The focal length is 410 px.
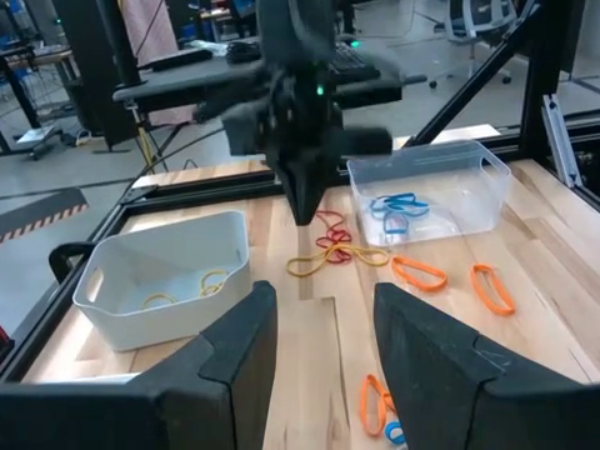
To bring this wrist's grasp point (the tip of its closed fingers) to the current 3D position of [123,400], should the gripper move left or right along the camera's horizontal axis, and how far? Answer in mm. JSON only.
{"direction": "left", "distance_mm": 22}

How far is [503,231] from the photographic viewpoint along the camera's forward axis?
537mm

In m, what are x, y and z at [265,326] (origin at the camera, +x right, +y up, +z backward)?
(-0.007, -0.021, -0.082)

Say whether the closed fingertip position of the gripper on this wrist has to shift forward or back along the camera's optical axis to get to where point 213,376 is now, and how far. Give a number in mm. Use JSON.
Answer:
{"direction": "back", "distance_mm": 51}

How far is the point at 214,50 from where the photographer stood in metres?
1.19

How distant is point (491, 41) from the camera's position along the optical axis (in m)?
3.64

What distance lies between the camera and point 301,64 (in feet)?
1.20

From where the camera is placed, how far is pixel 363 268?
20.46 inches

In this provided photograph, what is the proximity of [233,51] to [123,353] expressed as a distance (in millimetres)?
882

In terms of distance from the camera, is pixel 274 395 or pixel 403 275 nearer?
pixel 274 395

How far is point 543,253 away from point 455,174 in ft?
0.74

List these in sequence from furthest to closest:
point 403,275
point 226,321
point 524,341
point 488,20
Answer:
1. point 488,20
2. point 403,275
3. point 524,341
4. point 226,321

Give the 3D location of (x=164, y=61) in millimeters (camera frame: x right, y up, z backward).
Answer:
(-401, 481, -1183)

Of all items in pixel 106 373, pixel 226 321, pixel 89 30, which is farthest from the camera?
pixel 89 30

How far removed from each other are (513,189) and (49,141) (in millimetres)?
4739

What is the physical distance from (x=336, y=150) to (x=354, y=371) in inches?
8.29

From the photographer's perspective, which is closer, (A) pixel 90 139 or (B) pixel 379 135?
(B) pixel 379 135

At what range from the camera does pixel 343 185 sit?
2.340 ft

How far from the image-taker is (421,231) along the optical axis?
56.0cm

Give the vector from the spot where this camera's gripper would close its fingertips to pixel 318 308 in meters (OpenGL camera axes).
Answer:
(0.013, -0.076, -0.361)

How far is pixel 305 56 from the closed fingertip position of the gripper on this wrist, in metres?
0.27

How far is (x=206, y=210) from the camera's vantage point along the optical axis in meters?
0.71

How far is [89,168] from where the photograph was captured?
11.574 feet

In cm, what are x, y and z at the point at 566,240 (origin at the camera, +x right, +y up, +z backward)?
(32.9, -1.9, -50.4)

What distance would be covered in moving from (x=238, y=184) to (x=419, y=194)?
1.065 feet

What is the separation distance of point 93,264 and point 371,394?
359mm

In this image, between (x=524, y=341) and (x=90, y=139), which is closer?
(x=524, y=341)
